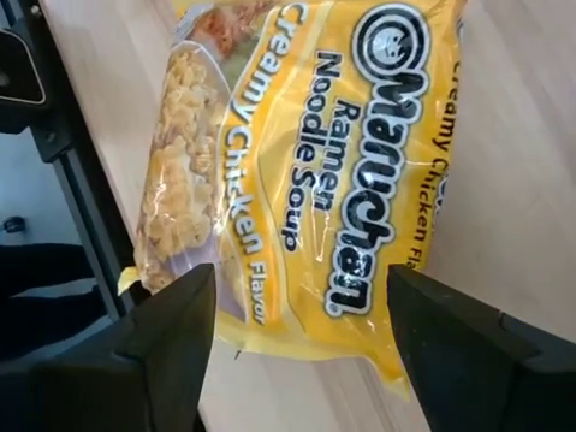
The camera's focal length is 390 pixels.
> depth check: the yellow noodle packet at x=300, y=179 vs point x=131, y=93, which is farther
That's point x=131, y=93.
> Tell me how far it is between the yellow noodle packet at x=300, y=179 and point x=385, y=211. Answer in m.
Estimated: 0.029m.
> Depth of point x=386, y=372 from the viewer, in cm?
Looks like 12.0cm.
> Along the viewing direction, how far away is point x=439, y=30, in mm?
Somewhere near 118mm.
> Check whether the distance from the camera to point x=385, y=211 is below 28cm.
yes
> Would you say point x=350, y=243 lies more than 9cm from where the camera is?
yes
